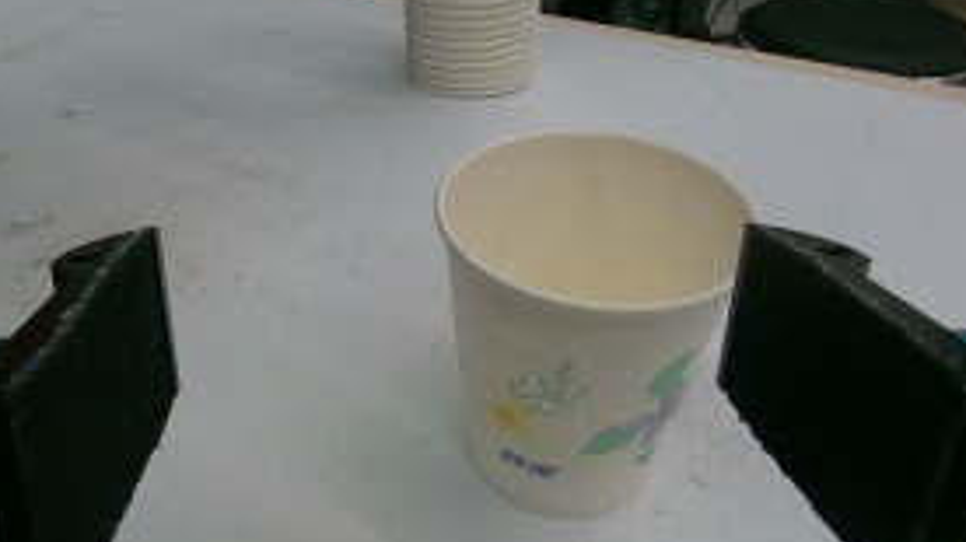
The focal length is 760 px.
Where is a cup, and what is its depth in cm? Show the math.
Position in the image: (593, 222)
Opposite edges: (501, 491), (619, 136)
Size in pixels = √((619 − 501)² + (491 − 136)²) = 374 px
Real size ≈ 9.8 cm
Distance from the camera = focal length × real size ÷ size in pixels = 760 × 9.8 ÷ 374 = 19.9 cm
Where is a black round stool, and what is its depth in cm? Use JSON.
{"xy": [887, 33], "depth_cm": 101.2}
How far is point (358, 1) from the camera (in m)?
0.535
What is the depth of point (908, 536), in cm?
7.7
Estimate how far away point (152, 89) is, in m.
0.432
